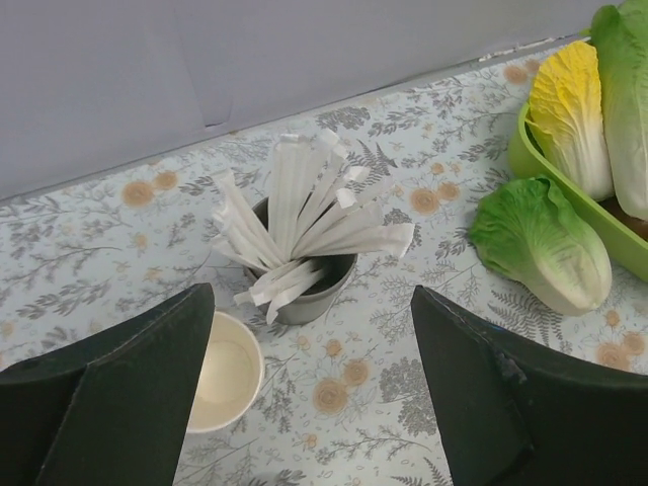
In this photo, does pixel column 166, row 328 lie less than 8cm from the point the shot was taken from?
no
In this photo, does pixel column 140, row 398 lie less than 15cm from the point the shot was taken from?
yes
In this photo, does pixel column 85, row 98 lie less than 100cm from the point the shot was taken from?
yes
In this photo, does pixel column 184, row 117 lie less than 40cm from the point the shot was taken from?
no
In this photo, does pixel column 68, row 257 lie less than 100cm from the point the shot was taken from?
yes
